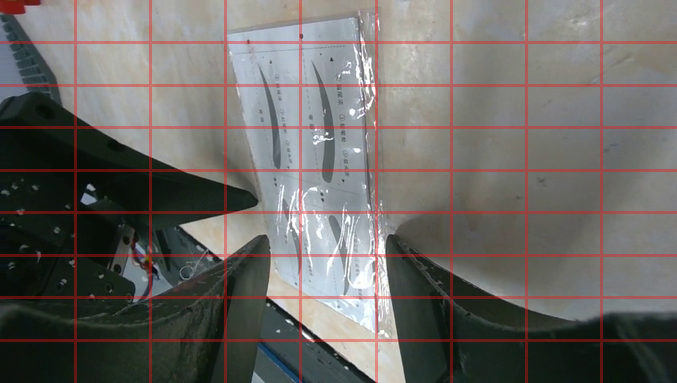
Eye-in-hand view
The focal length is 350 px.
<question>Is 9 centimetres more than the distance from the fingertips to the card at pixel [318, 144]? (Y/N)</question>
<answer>Y.</answer>
